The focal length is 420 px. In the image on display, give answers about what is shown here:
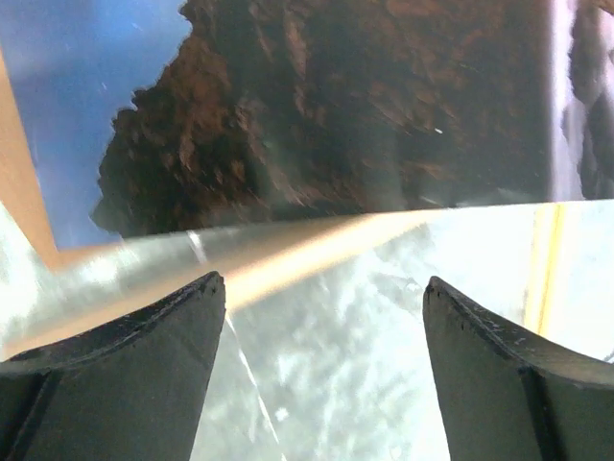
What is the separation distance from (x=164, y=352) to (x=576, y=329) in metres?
0.47

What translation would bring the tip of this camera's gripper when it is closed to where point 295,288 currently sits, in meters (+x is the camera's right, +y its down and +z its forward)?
(-0.012, 0.012, 0.072)

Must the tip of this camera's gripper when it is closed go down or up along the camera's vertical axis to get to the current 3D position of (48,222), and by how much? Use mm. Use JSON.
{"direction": "up", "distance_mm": 21}

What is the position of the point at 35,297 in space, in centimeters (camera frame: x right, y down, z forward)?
(-10.2, 2.5, 16.3)

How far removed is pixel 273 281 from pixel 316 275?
36mm

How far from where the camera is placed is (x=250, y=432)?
0.25 m

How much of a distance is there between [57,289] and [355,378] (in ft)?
0.60

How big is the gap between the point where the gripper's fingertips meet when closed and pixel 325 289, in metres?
0.08

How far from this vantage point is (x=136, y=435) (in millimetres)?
87

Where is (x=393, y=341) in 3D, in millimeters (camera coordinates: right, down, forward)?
(60, 76, 278)

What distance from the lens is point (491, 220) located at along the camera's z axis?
278 millimetres

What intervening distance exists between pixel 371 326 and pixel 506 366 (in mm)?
193

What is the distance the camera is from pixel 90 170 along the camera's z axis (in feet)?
0.49

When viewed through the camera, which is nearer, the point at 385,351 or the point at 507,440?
the point at 507,440

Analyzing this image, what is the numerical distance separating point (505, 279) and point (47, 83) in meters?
0.31

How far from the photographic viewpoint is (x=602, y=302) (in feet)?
1.42

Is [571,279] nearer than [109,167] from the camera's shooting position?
No

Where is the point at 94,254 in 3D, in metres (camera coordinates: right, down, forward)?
(-0.082, 0.009, 0.166)

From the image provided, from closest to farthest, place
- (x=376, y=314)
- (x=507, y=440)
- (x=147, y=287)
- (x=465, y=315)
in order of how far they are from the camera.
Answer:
(x=507, y=440) < (x=465, y=315) < (x=147, y=287) < (x=376, y=314)

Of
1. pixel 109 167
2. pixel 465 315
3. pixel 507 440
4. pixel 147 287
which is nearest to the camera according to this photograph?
pixel 507 440

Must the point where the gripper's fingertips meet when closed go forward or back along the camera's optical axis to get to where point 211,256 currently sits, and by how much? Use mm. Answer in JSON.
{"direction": "forward", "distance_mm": 40}

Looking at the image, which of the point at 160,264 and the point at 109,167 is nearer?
the point at 109,167

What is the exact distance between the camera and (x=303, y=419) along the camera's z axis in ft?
0.87

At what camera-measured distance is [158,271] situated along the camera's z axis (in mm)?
181

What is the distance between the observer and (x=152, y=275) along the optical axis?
0.18 meters

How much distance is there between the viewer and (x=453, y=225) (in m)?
0.26

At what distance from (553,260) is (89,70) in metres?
0.36
